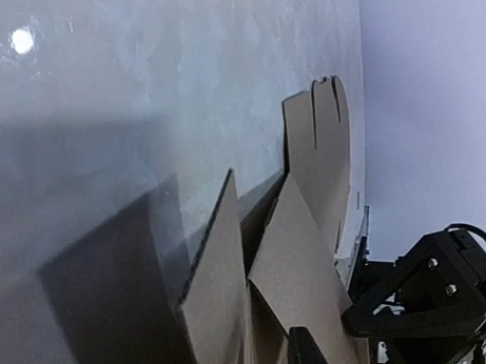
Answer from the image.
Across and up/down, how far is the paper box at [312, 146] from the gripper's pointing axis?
Right by 0.040 m and down by 0.022 m.
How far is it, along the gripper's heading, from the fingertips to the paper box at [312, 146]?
0.177 m.
